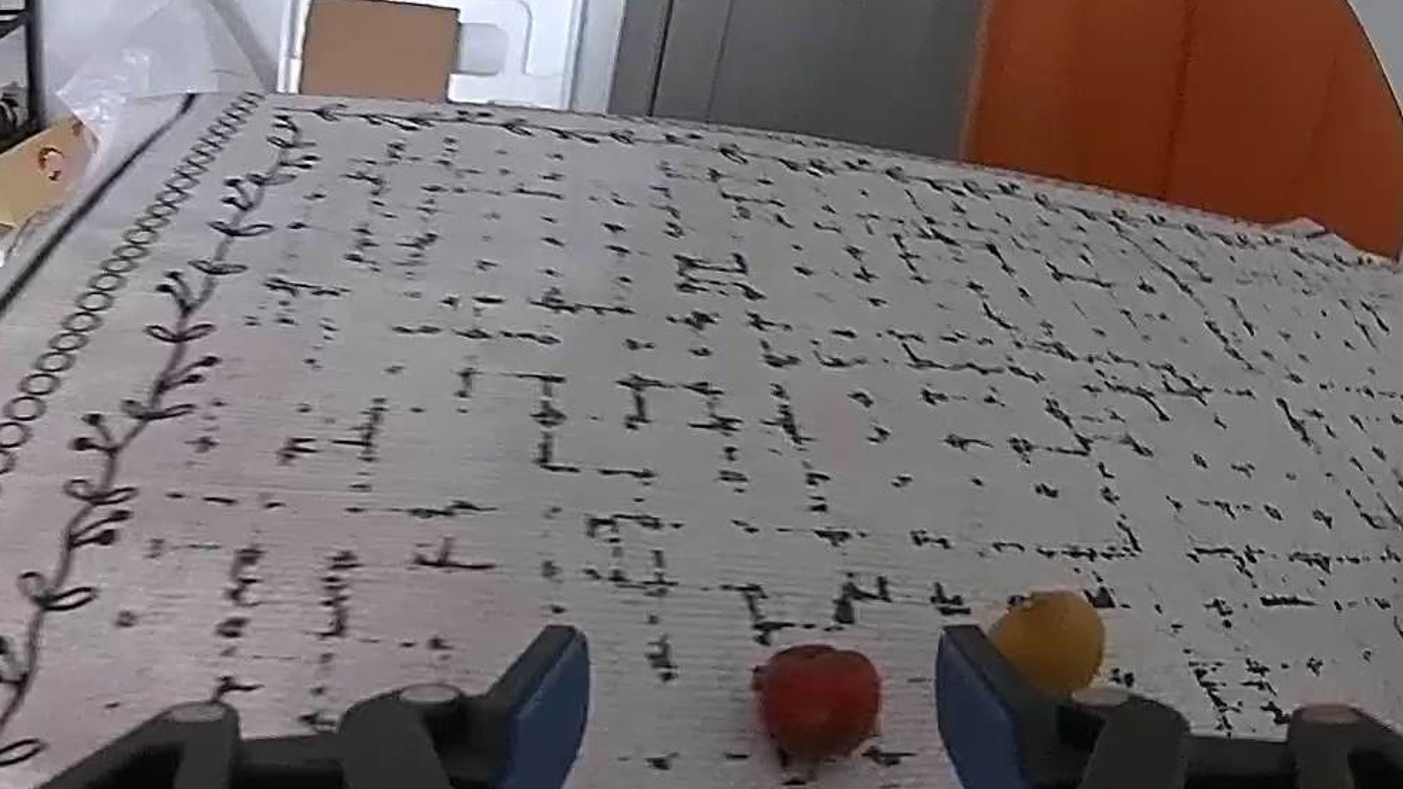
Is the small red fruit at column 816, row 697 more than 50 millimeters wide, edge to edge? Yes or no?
No
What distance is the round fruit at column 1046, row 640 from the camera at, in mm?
214 millimeters
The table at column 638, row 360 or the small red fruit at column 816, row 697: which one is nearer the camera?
The small red fruit
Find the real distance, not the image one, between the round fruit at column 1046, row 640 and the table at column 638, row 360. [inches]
5.6 inches
